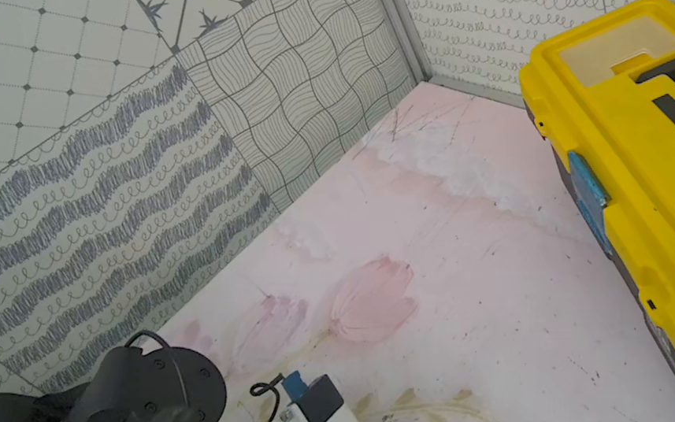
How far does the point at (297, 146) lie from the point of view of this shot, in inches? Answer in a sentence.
Measured from the camera, the point at (297, 146) is 34.5 in away.

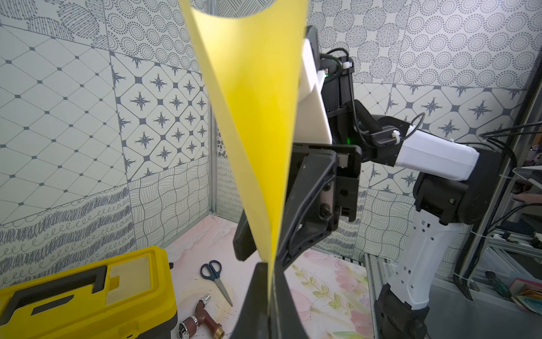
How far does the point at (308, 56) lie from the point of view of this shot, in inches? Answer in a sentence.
Measured from the camera, the point at (308, 56) is 4.7 in away.

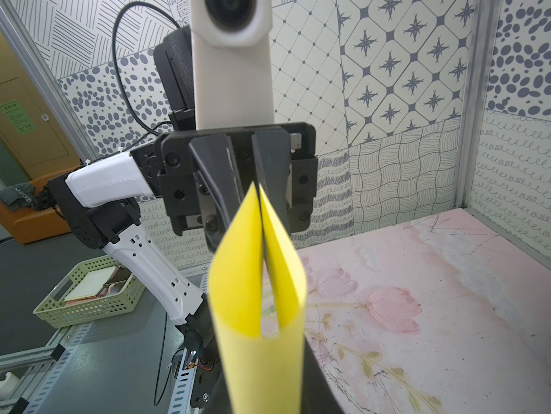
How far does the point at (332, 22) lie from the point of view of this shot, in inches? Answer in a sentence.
Measured from the camera, the point at (332, 22) is 20.5 in away.

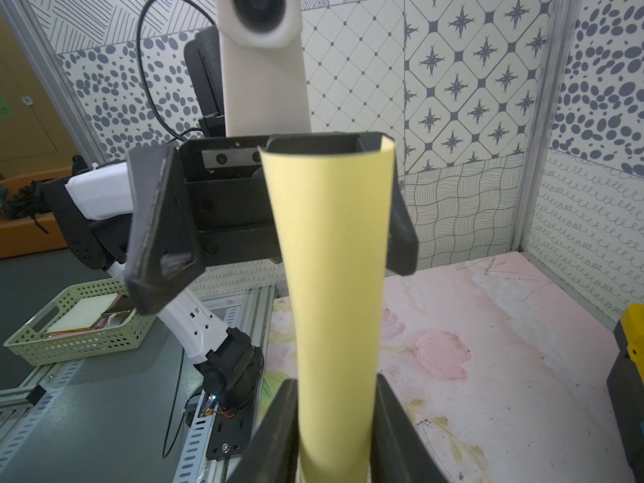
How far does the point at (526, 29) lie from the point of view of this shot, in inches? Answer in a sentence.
Measured from the camera, the point at (526, 29) is 21.4 in away.

